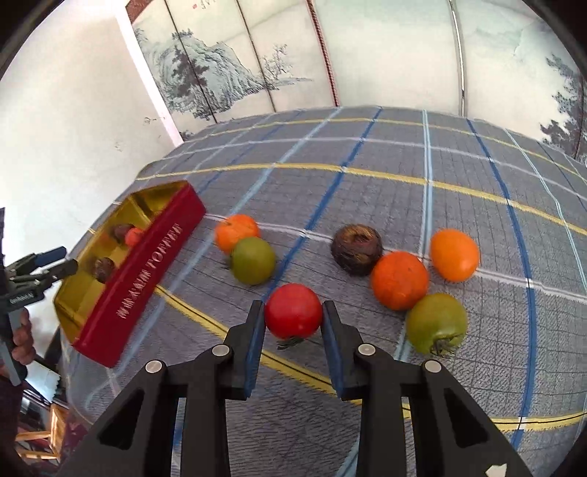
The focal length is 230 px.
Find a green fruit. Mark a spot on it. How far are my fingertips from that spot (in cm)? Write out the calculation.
Where the fingertips would meet: at (294, 312), depth ~ 12.9 cm
Green fruit: at (253, 255), depth ~ 15.9 cm
Forward = object depth - fingertip depth = 15.9 - 12.9 = 3.0 cm
Right of the fingertips ~ -2.9 cm
Down from the fingertips ~ -3.2 cm
Straight-line distance = sqrt(forward**2 + right**2 + down**2) = sqrt(3.0**2 + (-2.9)**2 + (-3.2)**2) = 5.3 cm
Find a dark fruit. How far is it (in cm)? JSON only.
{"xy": [355, 247], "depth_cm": 14.8}
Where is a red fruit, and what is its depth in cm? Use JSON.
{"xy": [292, 308], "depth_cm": 10.2}
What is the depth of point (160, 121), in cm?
143.0
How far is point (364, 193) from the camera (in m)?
0.220
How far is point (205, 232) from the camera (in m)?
0.243
